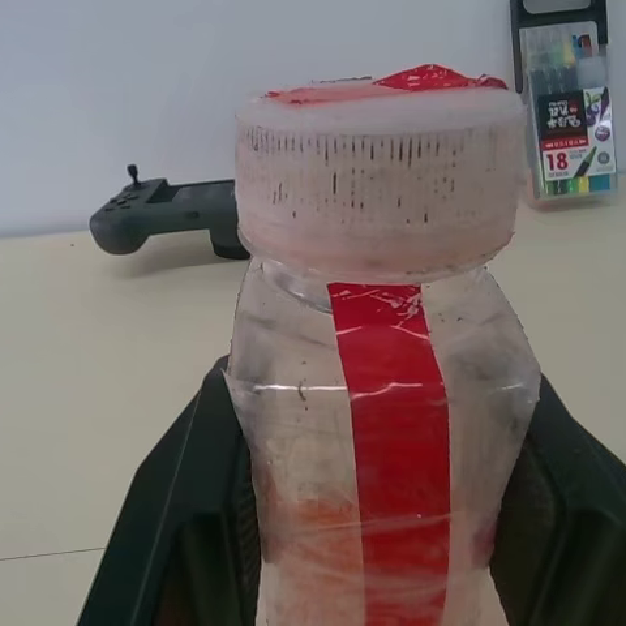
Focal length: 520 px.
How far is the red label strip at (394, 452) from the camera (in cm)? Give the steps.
True size ≈ 1.1 cm
Endpoints: (356, 457), (448, 447)
Apparent size = √((448 - 356)² + (457 - 447)²) = 93 px
Depth = focal length · true size / apparent size = 520 · 1.1 / 93 = 6.2 cm
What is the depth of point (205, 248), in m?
0.429
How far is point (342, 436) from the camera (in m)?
0.060
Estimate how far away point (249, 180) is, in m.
0.063
